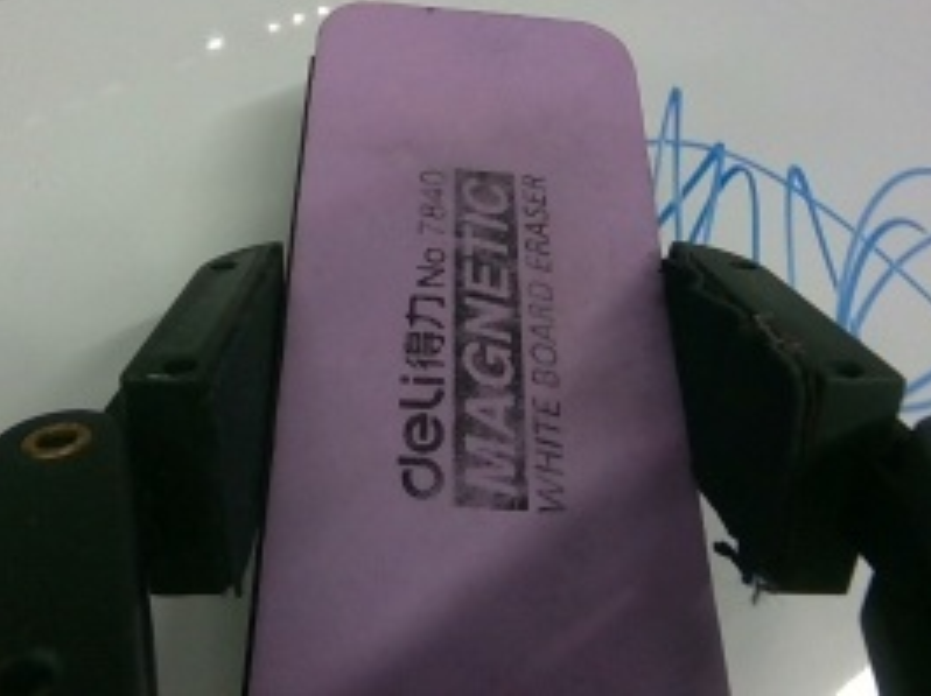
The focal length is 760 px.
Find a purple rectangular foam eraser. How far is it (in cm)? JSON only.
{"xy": [481, 564], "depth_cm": 7.6}
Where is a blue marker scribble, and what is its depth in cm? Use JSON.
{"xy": [915, 267], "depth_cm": 14.2}
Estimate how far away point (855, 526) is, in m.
0.07
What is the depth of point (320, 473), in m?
0.08
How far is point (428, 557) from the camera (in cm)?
7.6
